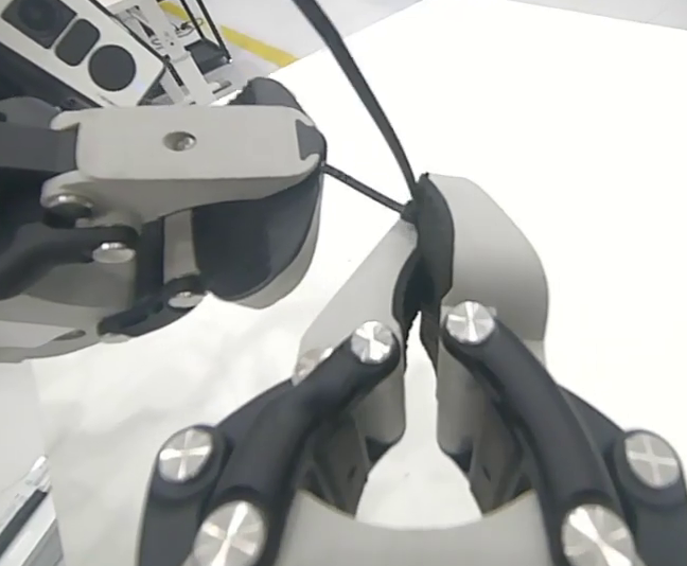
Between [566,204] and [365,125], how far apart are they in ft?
0.680

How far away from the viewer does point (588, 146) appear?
31.7 cm

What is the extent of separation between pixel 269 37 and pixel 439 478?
2558mm

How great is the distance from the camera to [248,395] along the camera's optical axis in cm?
28.5

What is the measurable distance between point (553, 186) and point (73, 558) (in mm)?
329

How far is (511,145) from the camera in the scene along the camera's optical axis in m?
0.346

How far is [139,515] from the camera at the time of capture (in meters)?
0.263

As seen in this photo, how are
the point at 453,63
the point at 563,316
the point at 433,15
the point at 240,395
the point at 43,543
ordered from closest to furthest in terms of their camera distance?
the point at 563,316 < the point at 240,395 < the point at 453,63 < the point at 433,15 < the point at 43,543

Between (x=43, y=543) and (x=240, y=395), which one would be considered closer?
(x=240, y=395)

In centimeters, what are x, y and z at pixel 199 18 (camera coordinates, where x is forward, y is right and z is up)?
(225.5, -65.6, 126.1)

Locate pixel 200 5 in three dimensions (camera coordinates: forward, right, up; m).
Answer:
(2.133, -0.620, 1.254)

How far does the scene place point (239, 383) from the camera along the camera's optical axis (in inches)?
11.51

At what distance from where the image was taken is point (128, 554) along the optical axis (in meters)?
0.252

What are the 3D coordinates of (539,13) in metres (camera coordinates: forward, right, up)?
(0.473, 0.221, 0.303)

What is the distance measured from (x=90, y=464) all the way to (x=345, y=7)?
8.654ft

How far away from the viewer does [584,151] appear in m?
0.316

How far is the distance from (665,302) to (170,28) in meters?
1.488

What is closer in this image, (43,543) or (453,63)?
(453,63)

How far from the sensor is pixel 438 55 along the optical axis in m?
0.477

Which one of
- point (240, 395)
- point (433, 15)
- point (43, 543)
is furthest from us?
point (43, 543)

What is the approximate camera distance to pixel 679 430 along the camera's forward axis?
19.5cm
